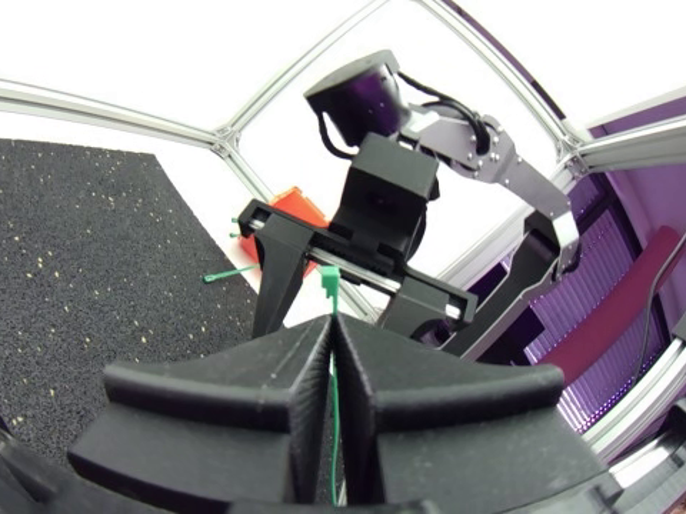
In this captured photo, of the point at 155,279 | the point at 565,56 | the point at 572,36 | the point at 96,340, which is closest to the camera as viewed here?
the point at 96,340

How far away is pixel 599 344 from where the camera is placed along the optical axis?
181.2 centimetres

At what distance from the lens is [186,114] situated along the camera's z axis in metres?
0.678

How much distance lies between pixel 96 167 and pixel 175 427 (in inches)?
18.73

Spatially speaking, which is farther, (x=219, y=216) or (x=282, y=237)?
(x=219, y=216)

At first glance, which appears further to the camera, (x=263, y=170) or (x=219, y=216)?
(x=263, y=170)

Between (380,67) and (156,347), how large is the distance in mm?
322

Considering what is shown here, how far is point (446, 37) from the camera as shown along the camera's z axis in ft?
2.403

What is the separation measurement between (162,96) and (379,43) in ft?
1.968

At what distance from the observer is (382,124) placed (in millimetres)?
220

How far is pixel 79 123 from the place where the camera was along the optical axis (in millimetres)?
375

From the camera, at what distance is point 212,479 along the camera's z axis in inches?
1.22

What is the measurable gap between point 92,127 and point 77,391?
46.2 cm

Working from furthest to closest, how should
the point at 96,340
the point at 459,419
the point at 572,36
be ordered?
the point at 572,36 → the point at 96,340 → the point at 459,419

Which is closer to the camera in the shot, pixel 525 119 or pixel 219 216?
pixel 219 216

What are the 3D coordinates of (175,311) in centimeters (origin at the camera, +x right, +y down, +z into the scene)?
(-19.3, 6.7, 33.6)

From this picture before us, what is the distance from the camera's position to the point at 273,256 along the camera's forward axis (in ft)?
0.624

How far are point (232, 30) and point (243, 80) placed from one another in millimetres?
196

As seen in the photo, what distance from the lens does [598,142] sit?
0.572 m

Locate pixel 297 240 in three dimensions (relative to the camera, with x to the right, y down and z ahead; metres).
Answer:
(-0.027, -0.010, 0.194)

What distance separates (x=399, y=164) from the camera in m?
0.153

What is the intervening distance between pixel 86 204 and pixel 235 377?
1.305ft

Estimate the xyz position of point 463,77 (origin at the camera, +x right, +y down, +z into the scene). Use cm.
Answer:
(33.9, -48.7, 75.1)
